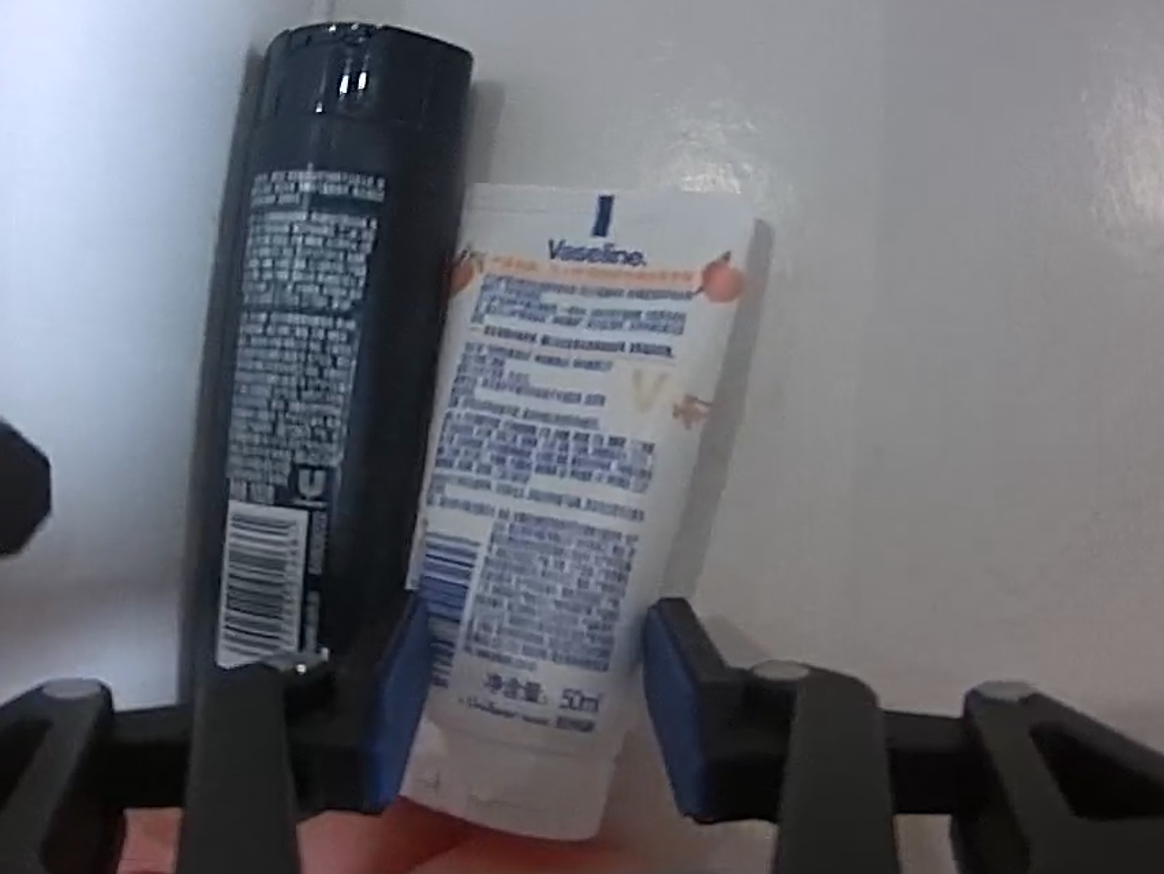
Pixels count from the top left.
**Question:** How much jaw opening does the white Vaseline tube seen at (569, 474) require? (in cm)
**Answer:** 4.1 centimeters.

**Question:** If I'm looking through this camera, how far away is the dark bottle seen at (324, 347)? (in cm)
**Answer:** 15.6 centimeters.

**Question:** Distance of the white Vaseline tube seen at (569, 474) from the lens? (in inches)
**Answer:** 6.0 inches.

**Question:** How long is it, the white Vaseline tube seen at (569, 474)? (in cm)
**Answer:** 9.8 centimeters.

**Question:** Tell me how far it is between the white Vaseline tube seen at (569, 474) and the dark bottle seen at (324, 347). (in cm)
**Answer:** 4.3 centimeters.

